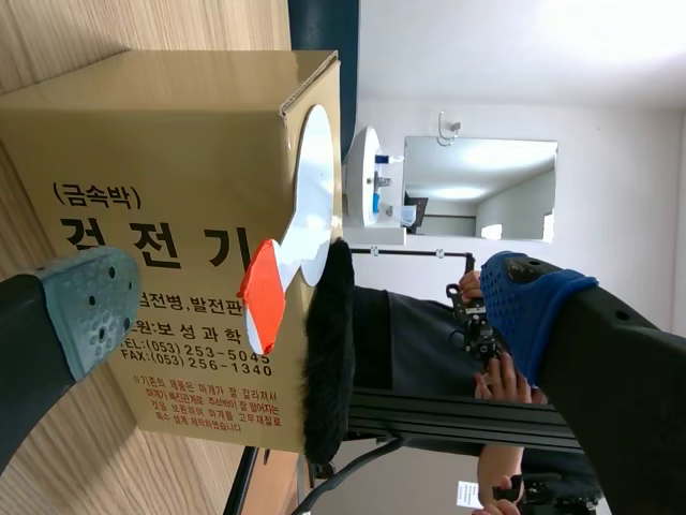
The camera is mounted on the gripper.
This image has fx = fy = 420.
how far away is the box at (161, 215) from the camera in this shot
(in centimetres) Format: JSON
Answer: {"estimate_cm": 14.2}
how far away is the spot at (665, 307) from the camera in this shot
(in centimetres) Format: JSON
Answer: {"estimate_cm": 236.9}
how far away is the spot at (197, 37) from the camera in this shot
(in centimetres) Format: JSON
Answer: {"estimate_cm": 26.8}
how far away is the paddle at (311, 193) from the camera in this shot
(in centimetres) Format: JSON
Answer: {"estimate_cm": 15.0}
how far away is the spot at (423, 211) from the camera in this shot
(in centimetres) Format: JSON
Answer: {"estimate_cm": 291.9}
